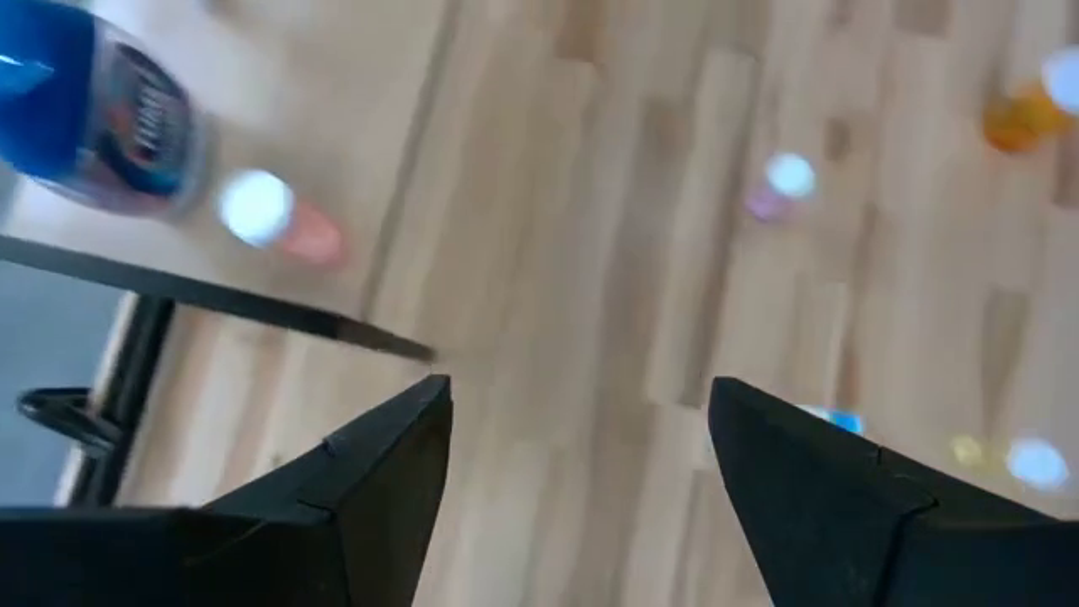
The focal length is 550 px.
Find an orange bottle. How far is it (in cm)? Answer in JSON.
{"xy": [1032, 117], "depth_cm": 37.1}
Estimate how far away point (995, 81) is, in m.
0.41
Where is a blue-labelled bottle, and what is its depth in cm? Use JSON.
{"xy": [103, 120], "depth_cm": 20.6}
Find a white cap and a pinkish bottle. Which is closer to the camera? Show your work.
White cap: at (257, 203), depth ≈ 20.7 cm
Pinkish bottle: at (788, 186), depth ≈ 34.8 cm
Compare the depths: 20.7 < 34.8
Closer to the camera: white cap
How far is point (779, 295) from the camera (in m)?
0.40
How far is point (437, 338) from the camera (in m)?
0.41
